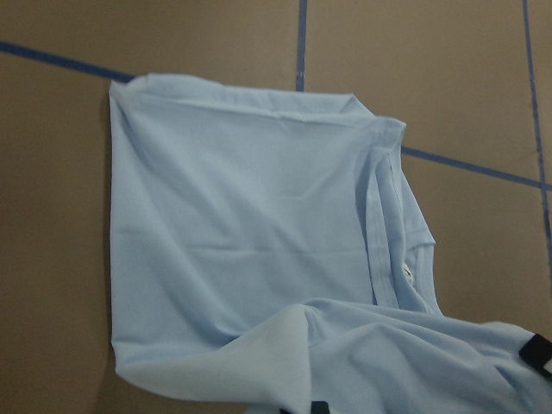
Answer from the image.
nearer the camera, the spot at pixel (90, 296) or the spot at pixel (270, 130):
The spot at pixel (90, 296).
depth to the spot at pixel (370, 275):
0.445 m.
the spot at pixel (190, 198) or the spot at pixel (27, 296) farther away:
The spot at pixel (190, 198).
